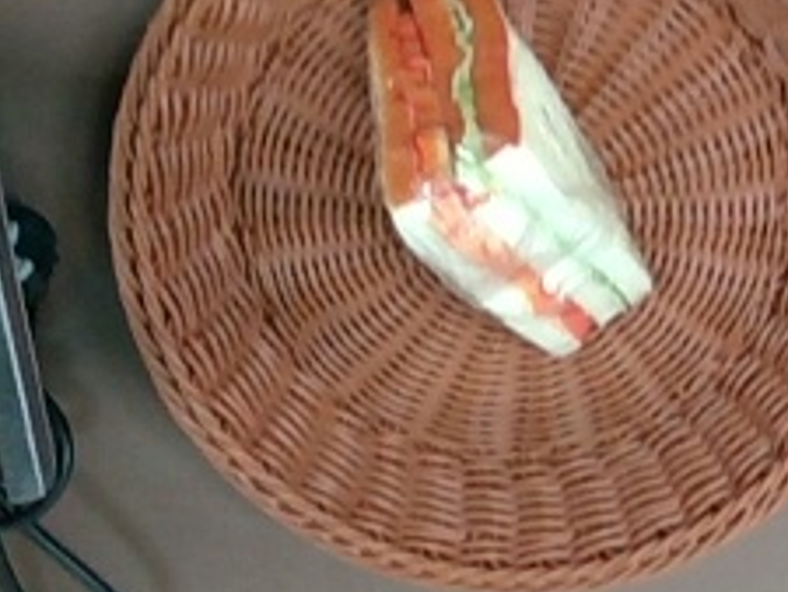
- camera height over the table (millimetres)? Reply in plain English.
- The camera is at 522 mm.
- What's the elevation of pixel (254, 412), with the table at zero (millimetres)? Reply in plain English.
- Its height is 39 mm.
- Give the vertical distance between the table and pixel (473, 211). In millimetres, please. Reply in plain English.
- It's 130 mm up.
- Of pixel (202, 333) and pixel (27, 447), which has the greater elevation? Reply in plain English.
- Pixel (27, 447) is higher.
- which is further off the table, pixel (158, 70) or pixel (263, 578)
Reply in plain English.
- It's pixel (158, 70).
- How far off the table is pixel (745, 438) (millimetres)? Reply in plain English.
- It's 45 mm up.
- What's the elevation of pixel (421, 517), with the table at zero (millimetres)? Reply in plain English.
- Its height is 41 mm.
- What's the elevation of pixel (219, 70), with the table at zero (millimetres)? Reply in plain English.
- It's 32 mm up.
